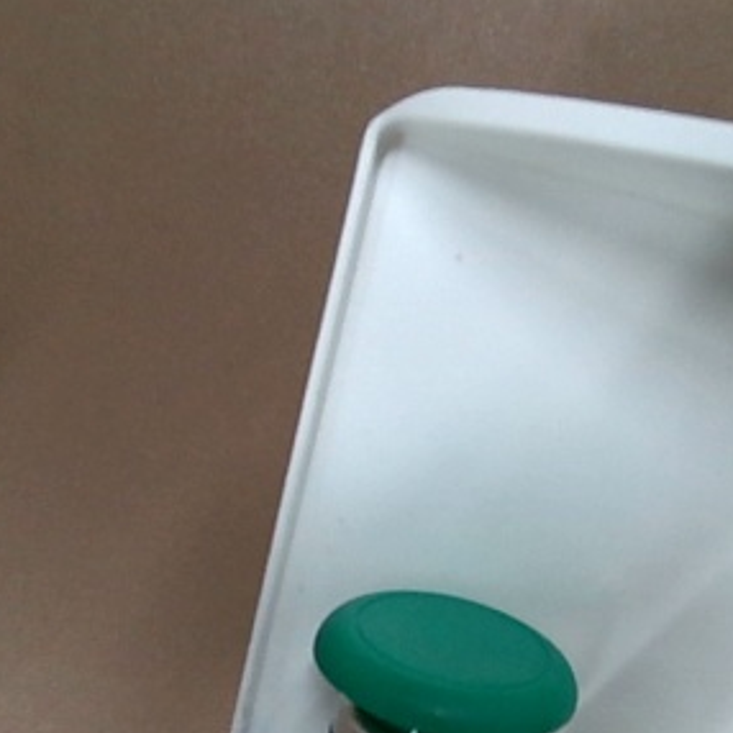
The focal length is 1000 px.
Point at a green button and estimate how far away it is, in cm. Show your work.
Pixel: (439, 667)
Edges: (321, 670), (570, 670)
Span in the image = 570 - 321 = 249 px
Actual span ≈ 3.7 cm
Distance = focal length × actual span / span in the image = 1000 × 3.7 / 249 = 14.9 cm
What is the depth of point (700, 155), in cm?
10.6
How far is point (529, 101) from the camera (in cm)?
11.7
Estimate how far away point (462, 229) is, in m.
0.145
